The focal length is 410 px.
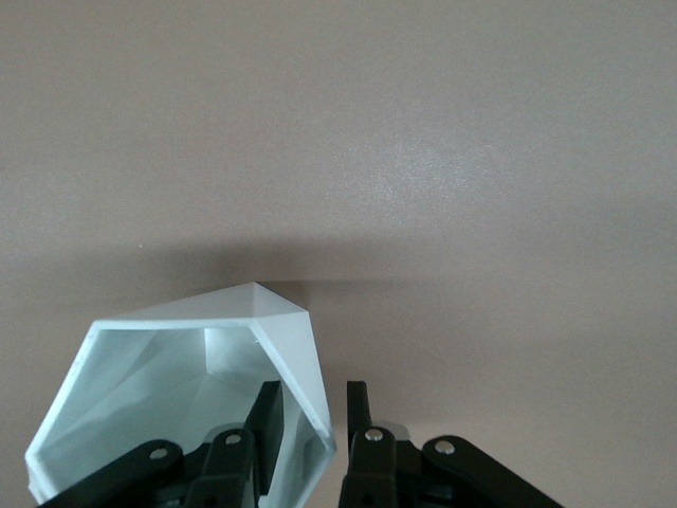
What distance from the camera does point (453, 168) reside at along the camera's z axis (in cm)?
20.0

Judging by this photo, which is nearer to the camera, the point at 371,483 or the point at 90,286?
the point at 371,483

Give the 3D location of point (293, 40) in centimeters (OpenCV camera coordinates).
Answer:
(-2.3, -10.3, 19.5)

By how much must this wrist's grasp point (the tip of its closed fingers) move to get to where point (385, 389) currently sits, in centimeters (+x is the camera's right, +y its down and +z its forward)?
(3.4, 1.0, 4.7)

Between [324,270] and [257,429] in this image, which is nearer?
[257,429]

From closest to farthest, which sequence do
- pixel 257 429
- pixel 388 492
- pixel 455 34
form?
pixel 388 492, pixel 257 429, pixel 455 34

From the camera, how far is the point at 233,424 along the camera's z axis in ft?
0.596

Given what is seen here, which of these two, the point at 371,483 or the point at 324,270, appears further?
the point at 324,270

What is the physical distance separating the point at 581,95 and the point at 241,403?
8.73 inches

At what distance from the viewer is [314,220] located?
20.3cm

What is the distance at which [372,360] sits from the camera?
210 mm

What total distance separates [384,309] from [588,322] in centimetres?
10.4

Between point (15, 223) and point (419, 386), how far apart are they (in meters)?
0.222

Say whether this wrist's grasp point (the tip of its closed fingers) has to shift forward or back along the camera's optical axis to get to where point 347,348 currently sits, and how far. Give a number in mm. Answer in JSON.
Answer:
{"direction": "forward", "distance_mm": 45}

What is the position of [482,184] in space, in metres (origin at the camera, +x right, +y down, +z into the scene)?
(0.069, -0.035, 0.200)

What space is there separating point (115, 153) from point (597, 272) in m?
0.247

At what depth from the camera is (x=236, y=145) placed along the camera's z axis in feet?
0.658

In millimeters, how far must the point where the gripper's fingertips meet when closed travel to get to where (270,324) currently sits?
46

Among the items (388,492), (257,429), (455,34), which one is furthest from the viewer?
(455,34)

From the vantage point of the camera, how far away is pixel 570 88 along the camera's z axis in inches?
7.68

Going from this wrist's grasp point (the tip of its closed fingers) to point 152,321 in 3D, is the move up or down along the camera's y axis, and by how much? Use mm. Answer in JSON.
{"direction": "up", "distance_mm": 39}

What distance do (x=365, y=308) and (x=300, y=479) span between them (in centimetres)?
8.8

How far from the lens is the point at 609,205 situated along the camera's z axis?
20.0 cm

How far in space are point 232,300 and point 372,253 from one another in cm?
7.3

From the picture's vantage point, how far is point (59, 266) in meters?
0.208

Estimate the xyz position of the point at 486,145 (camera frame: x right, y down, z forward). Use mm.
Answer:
(70, -54, 198)

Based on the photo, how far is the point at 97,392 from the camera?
0.474 ft
